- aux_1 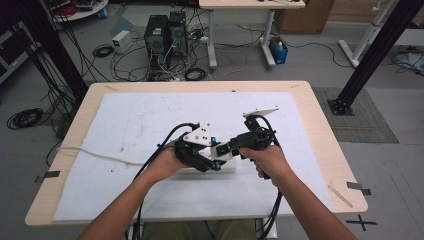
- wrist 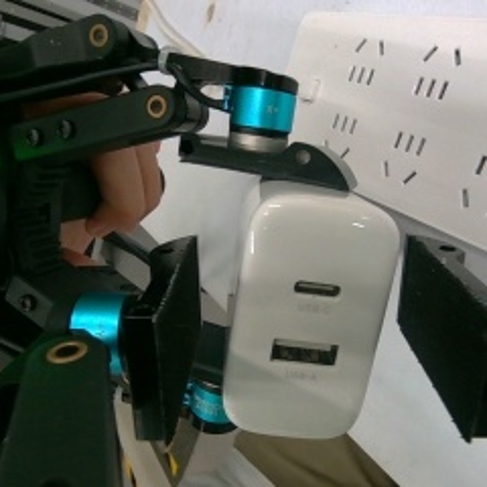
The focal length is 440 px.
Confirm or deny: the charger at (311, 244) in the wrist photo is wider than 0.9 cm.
Yes
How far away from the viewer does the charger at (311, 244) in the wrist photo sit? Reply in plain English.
Estimated at 6.3 cm.
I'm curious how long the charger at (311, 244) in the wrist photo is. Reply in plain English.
Around 3.9 cm long.
